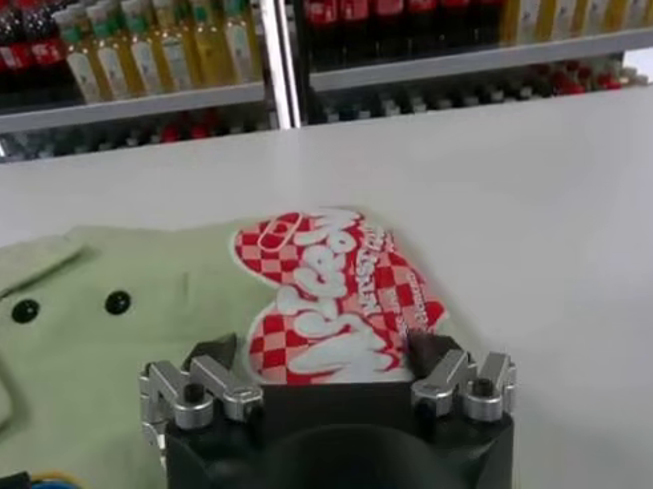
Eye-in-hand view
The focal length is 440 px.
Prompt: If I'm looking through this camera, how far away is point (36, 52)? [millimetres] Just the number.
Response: 948

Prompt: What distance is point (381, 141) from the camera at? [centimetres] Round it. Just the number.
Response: 45

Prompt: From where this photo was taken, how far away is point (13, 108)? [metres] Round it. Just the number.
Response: 1.01

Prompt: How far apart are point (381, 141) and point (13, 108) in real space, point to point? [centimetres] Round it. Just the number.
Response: 100

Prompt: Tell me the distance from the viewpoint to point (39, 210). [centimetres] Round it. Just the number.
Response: 41

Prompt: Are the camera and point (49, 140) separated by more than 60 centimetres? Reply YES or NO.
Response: YES

